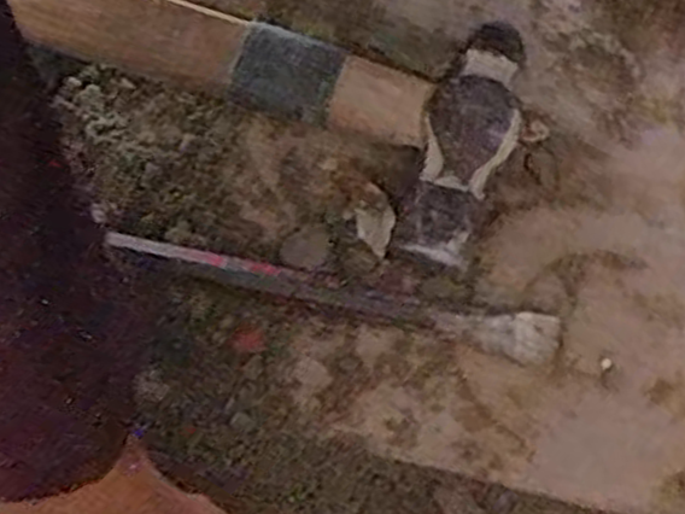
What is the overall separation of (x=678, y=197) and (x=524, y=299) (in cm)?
8.8

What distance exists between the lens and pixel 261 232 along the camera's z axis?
406 millimetres

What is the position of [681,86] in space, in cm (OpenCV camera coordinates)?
(15.9, -8.0, 43.9)

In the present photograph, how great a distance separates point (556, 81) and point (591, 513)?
193 mm

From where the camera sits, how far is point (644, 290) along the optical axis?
0.409 meters

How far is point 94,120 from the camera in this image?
1.353 feet

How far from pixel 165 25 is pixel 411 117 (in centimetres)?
11.2

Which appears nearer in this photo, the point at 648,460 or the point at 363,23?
the point at 648,460

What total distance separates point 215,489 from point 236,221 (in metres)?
0.114

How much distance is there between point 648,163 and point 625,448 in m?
0.130

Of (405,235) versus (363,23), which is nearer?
(405,235)

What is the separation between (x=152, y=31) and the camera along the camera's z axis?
15.41 inches

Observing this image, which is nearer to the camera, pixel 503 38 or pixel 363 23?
pixel 503 38

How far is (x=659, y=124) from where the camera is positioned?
0.433 meters

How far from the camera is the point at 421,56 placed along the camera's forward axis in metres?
0.450

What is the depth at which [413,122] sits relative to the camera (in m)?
0.395

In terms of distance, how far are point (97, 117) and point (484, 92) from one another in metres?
0.171

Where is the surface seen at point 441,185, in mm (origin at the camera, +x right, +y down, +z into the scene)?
(41, -30, 385)

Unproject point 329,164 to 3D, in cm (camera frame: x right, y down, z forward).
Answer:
(-0.6, -4.1, 41.4)

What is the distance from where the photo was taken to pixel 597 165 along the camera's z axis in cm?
42.5

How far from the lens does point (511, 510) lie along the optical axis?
1.246ft
